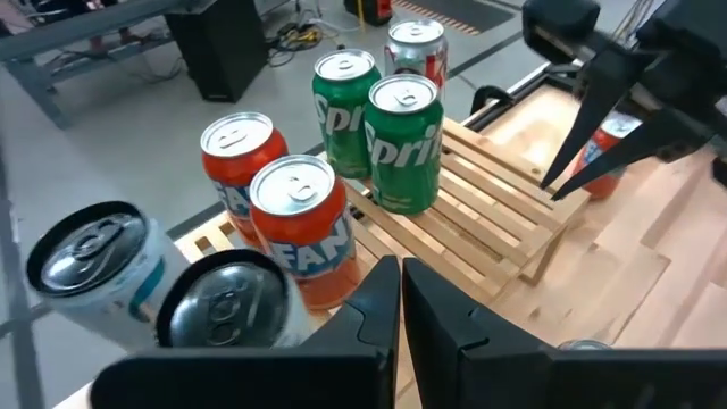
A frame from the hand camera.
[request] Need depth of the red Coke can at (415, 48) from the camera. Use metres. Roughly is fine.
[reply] 0.35 metres.
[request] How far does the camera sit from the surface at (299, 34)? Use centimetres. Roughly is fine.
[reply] 292 centimetres.
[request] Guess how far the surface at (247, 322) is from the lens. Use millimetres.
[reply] 139 millimetres.
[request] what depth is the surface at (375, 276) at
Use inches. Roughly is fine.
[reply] 3 inches.
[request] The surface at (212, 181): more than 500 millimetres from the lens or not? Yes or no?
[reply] No.
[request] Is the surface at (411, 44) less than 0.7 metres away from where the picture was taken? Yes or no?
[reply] Yes.
